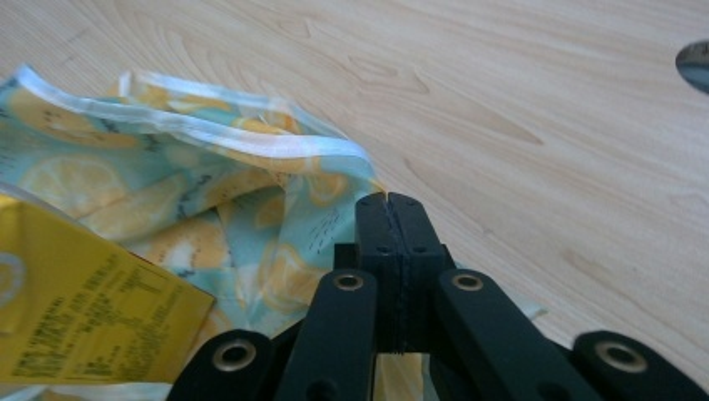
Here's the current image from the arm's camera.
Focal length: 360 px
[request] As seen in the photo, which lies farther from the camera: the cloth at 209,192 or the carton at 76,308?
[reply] the cloth
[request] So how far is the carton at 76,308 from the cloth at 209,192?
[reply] approx. 8.9 centimetres
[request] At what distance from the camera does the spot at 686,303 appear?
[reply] approx. 15.4 centimetres
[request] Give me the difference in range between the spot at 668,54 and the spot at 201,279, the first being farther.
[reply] approx. 3.8 centimetres
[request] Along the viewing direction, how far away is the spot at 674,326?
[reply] approx. 15.0 centimetres
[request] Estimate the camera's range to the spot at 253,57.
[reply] approx. 25.5 centimetres
